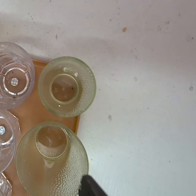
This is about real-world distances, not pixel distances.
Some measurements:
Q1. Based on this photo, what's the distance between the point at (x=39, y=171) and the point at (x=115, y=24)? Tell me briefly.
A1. About 0.247 m, straight-line.

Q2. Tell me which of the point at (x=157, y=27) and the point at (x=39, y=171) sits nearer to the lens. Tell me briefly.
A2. Going with the point at (x=39, y=171).

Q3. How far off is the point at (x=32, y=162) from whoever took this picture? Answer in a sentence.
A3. The camera is 0.244 m from the point at (x=32, y=162).

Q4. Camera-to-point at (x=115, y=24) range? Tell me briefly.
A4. Maybe 0.356 m.

